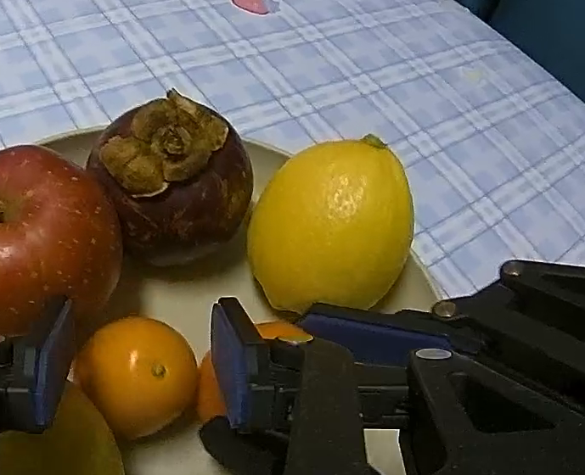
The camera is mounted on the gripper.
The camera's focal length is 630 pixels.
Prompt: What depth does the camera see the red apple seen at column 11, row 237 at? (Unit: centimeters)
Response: 15.3

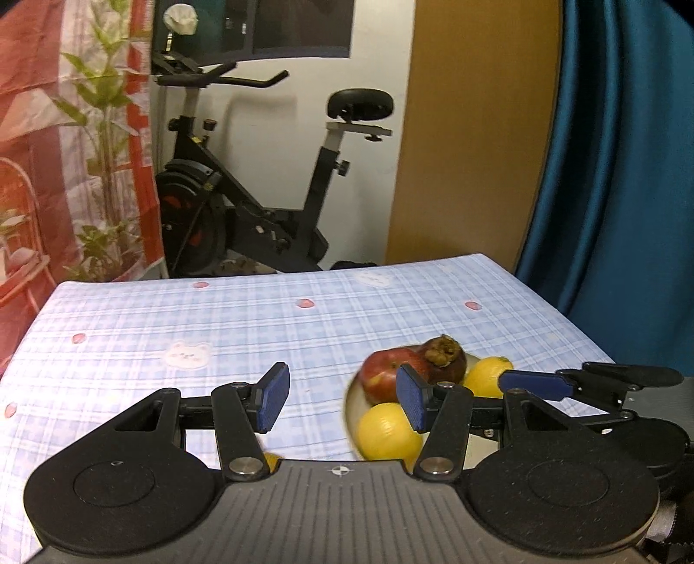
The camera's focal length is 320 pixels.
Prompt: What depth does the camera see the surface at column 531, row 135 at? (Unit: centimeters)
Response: 51.6

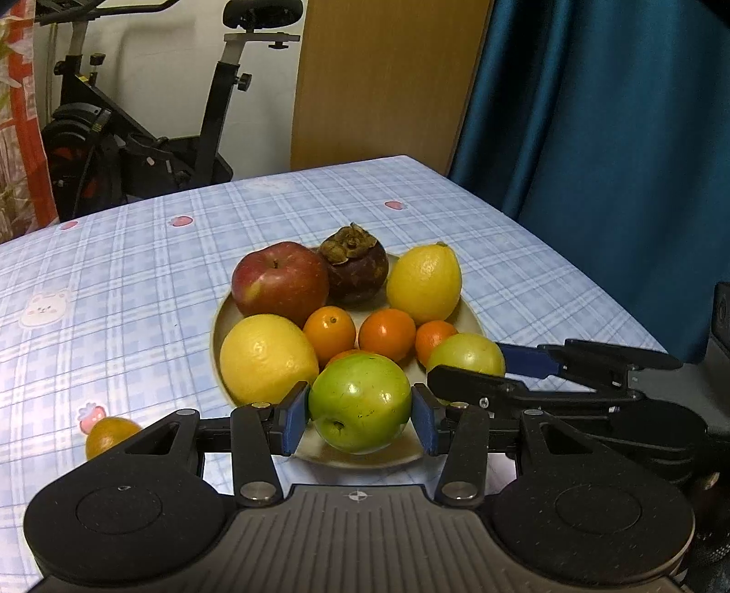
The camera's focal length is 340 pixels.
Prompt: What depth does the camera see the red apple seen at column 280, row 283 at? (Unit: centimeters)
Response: 20.2

